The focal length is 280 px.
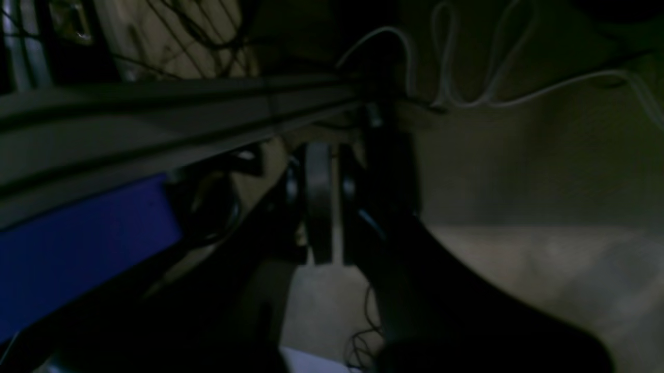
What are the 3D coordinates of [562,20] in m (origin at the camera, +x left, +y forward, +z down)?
(-0.220, 0.269, -0.159)

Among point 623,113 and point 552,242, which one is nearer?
point 623,113

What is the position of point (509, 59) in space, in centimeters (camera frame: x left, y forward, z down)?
(-18.6, 29.6, -13.4)

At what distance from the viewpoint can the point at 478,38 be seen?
0.301 m

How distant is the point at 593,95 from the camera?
27.9 centimetres

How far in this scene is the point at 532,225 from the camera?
0.343 m

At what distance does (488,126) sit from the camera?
327 millimetres

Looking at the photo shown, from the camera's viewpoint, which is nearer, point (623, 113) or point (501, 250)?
point (623, 113)

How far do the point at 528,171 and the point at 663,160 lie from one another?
11.3 cm

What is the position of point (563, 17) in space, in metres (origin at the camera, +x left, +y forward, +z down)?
(-0.220, 0.267, -0.162)

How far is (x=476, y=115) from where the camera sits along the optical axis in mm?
328

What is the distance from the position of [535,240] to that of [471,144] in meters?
0.142

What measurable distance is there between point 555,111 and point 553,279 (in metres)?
0.209

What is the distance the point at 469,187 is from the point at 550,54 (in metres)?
0.160

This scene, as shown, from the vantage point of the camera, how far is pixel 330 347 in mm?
567

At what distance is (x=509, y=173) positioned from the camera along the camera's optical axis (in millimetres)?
334

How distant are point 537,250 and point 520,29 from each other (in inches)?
10.03

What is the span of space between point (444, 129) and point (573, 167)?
14.0 cm

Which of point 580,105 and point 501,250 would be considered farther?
point 501,250

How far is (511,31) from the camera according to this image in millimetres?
287

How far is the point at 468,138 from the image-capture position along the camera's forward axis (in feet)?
1.115
